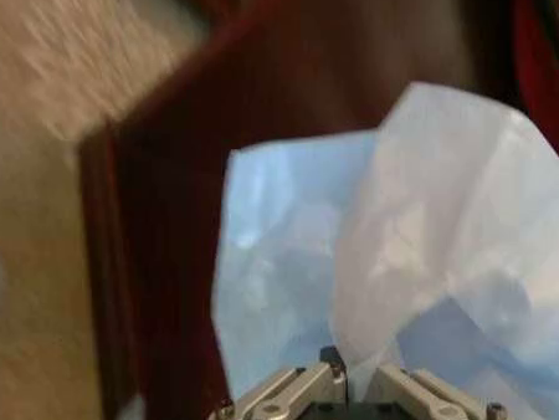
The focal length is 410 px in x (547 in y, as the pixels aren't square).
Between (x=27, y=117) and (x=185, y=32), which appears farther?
(x=185, y=32)

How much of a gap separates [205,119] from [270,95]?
0.100 metres

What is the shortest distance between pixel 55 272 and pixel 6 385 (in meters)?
0.126

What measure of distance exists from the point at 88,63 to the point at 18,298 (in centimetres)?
35.8

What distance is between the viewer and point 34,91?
653mm

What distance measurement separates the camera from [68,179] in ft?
2.135

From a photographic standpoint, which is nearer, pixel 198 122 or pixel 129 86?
pixel 198 122

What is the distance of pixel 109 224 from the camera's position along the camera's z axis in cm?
61.7

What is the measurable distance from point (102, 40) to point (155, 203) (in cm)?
33.6

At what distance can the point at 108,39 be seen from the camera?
82.5 cm

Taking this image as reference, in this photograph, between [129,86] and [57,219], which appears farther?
[129,86]

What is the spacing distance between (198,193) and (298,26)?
0.227 m

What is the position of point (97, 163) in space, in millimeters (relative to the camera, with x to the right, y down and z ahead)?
(-273, -53, 647)

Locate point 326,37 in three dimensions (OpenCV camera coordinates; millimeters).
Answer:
(63, -171, 535)

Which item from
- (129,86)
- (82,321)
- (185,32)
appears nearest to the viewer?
(82,321)

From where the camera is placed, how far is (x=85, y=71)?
0.750 metres

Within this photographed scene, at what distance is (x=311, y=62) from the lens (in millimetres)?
541

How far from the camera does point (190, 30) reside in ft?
3.581

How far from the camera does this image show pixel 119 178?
63.3 centimetres

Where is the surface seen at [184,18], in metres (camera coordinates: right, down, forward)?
(-0.241, -0.372, 1.085)

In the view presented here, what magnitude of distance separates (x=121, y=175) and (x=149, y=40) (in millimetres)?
388

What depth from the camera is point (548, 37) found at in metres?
0.364

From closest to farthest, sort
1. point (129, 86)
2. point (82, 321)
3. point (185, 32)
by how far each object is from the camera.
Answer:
point (82, 321) → point (129, 86) → point (185, 32)
